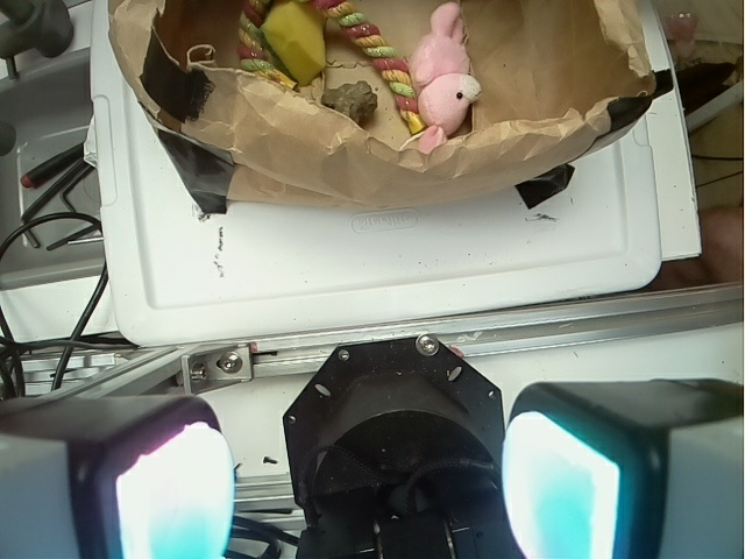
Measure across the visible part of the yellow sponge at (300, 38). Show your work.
True size ≈ 3.9 cm
Endpoints: (278, 55), (323, 22)
Size in the image = √((323 - 278)² + (55 - 22)²) = 56 px
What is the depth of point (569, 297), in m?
0.284
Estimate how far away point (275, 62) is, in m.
0.265
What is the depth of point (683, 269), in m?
0.285
